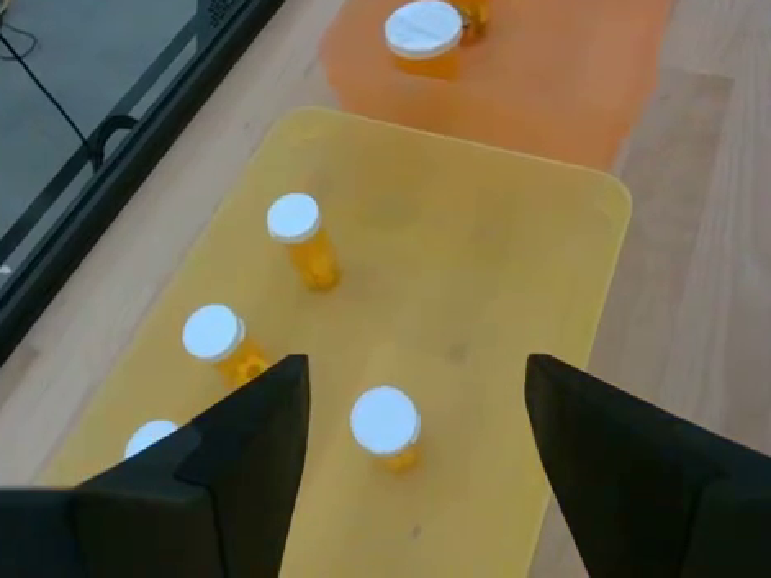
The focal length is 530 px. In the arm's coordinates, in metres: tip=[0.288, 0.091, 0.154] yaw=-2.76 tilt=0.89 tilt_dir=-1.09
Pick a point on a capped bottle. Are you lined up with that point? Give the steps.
Capped bottle: at (385, 429)
Where the gripper would land if it went straight down: (439, 505)
Error right in the image ≈ -0.019 m
Error up in the image ≈ 0.018 m
Image right, in the arm's axes = (cos(yaw), sin(yaw)) = (cos(-2.76), sin(-2.76)) = (-0.928, -0.372)
Image up, in the arm's axes = (-sin(yaw), cos(yaw)) = (0.372, -0.928)
Move = error right × image right + error up × image up = -0.019 × (-0.928, -0.372) + 0.018 × (0.372, -0.928) = (0.024, -0.010) m
Goal = tip + move = (0.288, 0.091) + (0.024, -0.010) = (0.312, 0.081) m
Length of the move = √(0.024² + (-0.010)²) = 0.026 m
Lined up (within 0.02 m)? 0.026 ≥ 0.02, so no
